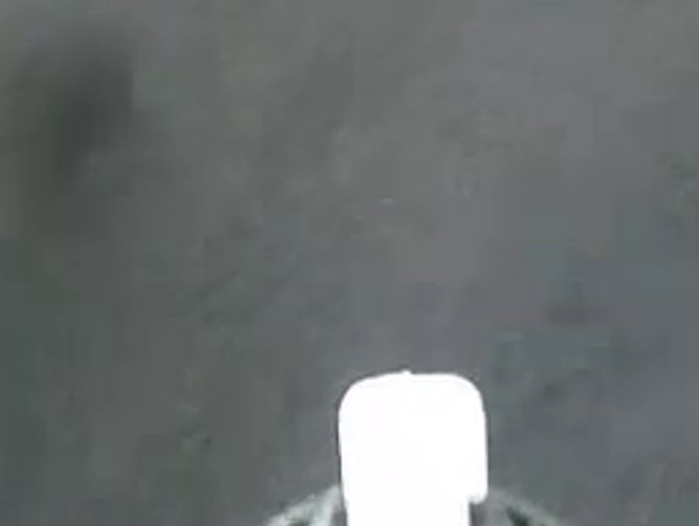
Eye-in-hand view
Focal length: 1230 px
Question: Range to the spot at pixel <684, 261> (inches)? Roughly is fine. Number only.
Answer: 9

Question: Range to the spot at pixel <266, 475> (inches)? Roughly is fine. Number only.
Answer: 9

Question: Range to the spot at pixel <193, 383> (inches)? Roughly is fine. Number only.
Answer: 9

Question: Range to the spot at pixel <624, 348> (inches)? Roughly is fine. Number only.
Answer: 9

Question: Range to the spot at pixel <410, 470> (inches)? Roughly is fine. Number only.
Answer: 5

Question: Range to the spot at pixel <396, 275> (inches)? Roughly is fine. Number only.
Answer: 9

